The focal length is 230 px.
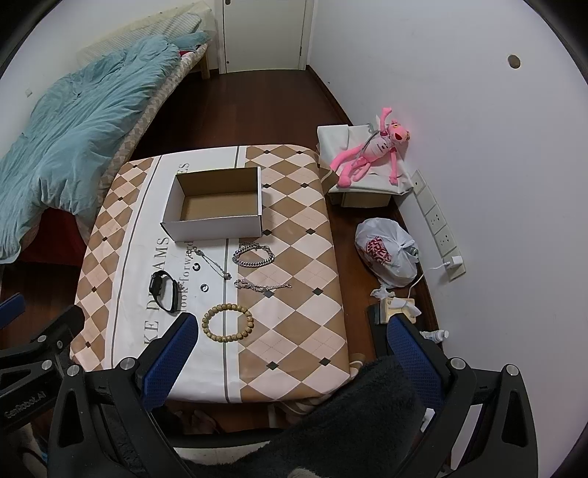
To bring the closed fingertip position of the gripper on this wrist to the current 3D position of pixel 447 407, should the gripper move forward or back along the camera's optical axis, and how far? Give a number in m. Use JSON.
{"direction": "back", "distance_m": 0.087}

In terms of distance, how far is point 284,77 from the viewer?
70.28 inches

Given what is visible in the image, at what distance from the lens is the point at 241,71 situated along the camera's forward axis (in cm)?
185.9

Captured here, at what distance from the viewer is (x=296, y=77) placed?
5.965 ft

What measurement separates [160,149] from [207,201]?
1112 mm

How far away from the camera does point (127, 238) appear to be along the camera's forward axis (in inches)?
15.98

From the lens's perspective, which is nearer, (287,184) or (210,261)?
(210,261)

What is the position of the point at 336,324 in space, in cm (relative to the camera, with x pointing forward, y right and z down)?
(36.6, 7.4, 12.5)

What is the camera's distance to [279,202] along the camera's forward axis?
474mm

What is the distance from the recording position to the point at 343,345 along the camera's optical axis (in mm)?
350

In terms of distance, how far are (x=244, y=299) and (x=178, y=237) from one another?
6.99 inches

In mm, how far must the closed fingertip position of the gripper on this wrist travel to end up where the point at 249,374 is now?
258

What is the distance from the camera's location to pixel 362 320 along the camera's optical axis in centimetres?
81.4

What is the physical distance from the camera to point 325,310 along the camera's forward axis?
1.233ft

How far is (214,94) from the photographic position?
5.069ft

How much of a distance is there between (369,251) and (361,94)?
0.97m

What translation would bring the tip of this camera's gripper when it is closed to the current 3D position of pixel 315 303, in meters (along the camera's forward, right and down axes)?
(0.251, 0.038, 0.055)

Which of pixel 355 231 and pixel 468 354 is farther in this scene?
pixel 355 231

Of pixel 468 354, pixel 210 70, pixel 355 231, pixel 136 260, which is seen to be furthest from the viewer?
pixel 210 70

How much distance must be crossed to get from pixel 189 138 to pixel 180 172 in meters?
0.98

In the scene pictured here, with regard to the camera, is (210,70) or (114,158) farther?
(210,70)

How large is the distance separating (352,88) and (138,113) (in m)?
1.24

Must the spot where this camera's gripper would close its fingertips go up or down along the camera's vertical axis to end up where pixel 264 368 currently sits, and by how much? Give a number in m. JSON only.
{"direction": "down", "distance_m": 0.151}

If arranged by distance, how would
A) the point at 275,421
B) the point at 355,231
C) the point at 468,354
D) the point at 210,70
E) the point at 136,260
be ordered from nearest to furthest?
the point at 136,260, the point at 275,421, the point at 468,354, the point at 355,231, the point at 210,70

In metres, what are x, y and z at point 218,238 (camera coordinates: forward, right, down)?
(0.418, -0.142, -0.023)

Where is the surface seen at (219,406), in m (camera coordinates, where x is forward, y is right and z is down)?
(0.615, -0.250, 0.536)

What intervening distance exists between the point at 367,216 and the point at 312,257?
698 mm
